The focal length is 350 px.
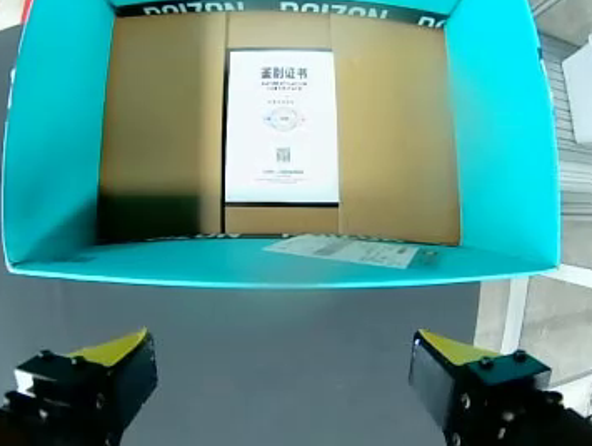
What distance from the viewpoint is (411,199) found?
1.145ft

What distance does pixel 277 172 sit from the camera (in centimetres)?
34.6

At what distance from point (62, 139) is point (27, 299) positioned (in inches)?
9.15

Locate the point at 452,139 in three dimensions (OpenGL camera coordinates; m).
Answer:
(0.171, 0.090, -0.348)

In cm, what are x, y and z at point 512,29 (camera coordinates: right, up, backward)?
(18.3, 16.1, -22.0)

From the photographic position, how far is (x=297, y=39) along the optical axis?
1.110ft

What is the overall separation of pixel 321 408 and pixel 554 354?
4.551 feet

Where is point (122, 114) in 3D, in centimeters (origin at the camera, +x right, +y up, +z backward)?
(-18.7, 11.7, -33.4)

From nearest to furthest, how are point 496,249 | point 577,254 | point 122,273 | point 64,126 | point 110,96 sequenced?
point 122,273 < point 64,126 < point 496,249 < point 110,96 < point 577,254

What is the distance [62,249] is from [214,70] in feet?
0.765

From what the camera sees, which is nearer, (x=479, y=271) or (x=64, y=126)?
(x=479, y=271)

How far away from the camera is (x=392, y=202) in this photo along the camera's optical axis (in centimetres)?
34.9

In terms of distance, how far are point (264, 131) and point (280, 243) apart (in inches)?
4.49

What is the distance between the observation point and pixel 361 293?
356 mm

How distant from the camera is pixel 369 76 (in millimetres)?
343

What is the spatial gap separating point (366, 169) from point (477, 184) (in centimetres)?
11.5

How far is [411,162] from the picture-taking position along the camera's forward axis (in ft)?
1.141

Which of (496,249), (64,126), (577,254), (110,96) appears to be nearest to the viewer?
(64,126)

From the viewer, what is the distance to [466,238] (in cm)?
33.9

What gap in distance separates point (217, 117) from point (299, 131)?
0.084m

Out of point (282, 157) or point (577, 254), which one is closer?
point (282, 157)

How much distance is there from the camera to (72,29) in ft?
0.789

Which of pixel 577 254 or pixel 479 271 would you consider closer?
pixel 479 271
